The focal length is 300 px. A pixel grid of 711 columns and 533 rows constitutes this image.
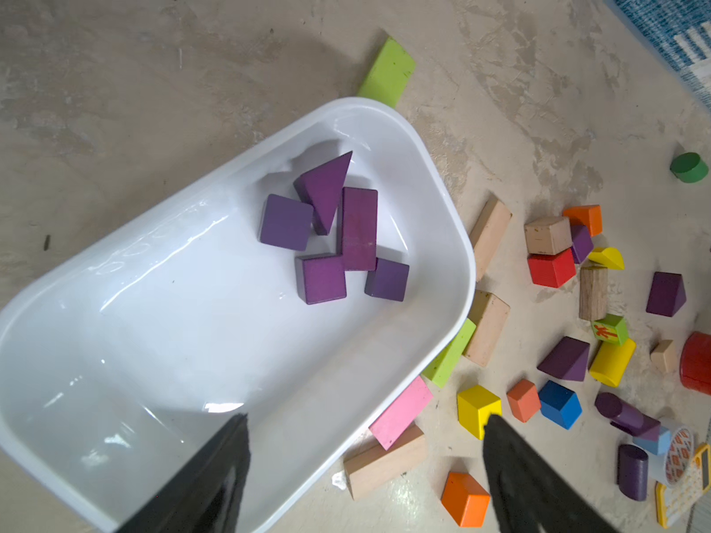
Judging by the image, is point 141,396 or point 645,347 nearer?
point 141,396

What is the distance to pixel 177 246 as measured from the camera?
0.195 m

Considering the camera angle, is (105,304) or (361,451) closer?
(105,304)

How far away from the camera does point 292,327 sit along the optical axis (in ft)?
0.749

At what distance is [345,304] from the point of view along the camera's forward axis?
0.792 feet

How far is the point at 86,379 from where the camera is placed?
0.551 ft

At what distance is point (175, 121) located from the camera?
0.192m

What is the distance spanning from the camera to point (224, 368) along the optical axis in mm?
215

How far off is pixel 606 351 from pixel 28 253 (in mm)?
544

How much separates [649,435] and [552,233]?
333 mm

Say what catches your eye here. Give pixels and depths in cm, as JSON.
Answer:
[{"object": "cylinder", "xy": [632, 471], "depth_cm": 39.6}, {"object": "wedge", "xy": [565, 360], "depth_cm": 32.4}, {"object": "white storage bin", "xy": [163, 332], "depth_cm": 19.9}]

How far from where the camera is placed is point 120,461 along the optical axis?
0.157 m

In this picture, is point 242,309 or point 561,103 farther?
point 561,103

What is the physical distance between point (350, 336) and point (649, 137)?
44.9 cm

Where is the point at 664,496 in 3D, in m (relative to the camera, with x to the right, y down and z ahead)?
(0.480, 0.334, 0.451)

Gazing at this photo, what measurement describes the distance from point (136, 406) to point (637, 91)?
57.7 centimetres

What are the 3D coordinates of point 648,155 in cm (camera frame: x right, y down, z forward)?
(37.8, -13.4, 36.5)

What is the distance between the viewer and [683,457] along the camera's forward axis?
448 mm
